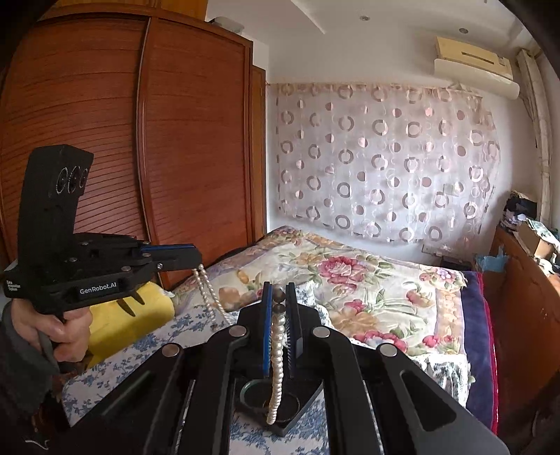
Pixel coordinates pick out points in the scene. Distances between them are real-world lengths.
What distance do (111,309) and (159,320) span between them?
181 millimetres

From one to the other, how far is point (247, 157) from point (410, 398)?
54.45 inches

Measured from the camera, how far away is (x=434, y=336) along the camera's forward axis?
2.083ft

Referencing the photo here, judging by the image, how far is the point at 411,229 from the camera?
1726 mm

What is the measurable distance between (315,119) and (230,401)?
2196mm

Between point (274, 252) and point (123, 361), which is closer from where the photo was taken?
point (123, 361)

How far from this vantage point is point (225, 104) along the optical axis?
1.031 metres

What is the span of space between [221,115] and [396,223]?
1694 mm

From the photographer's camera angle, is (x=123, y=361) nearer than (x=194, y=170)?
Yes

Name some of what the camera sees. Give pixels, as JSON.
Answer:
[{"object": "black jewelry box", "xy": [280, 403]}]

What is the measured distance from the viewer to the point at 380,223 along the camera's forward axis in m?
1.876

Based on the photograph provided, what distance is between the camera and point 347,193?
6.432 feet

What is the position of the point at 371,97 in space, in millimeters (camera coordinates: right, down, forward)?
(826, -1238, 1511)

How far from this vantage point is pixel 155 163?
795 millimetres

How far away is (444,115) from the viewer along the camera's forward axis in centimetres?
120.2

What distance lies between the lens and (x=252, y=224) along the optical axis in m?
1.504

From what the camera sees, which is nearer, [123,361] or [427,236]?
[123,361]

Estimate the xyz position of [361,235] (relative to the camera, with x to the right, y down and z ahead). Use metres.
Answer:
(0.814, -0.007, 2.018)
